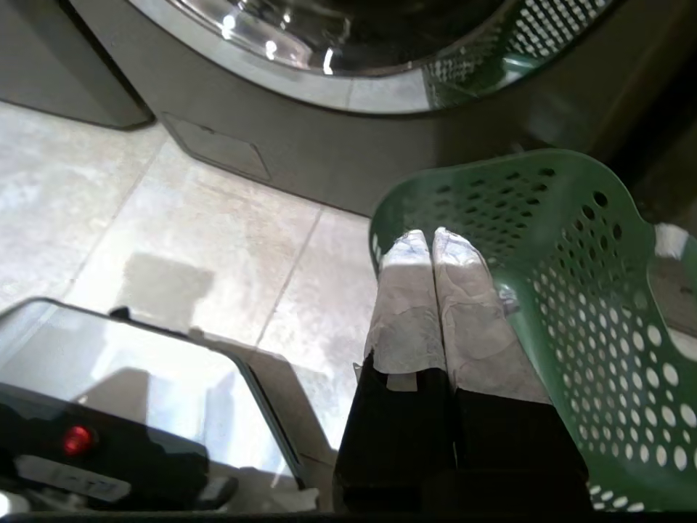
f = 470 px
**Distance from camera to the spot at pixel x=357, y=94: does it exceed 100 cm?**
Nope

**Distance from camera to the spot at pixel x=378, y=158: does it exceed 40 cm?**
Yep

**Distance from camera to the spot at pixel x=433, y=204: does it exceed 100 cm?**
Nope

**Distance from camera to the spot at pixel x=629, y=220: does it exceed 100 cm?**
Nope

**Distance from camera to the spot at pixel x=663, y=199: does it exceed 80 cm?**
Nope

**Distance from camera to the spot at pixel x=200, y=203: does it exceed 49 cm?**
Yep

